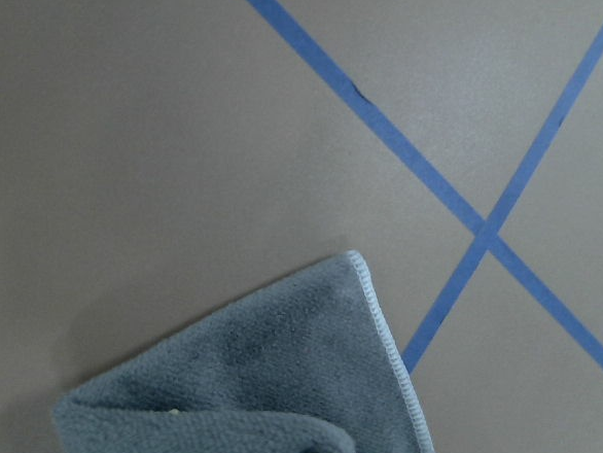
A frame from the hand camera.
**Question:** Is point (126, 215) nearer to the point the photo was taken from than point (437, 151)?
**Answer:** Yes.

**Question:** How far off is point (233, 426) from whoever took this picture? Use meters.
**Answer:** 0.168 metres.

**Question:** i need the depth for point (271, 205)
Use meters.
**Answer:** 0.204 metres.

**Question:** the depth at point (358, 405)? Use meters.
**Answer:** 0.206 metres.

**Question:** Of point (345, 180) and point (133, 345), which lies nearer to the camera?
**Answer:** Point (133, 345).

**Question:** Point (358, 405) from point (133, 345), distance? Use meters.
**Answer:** 0.097 metres.

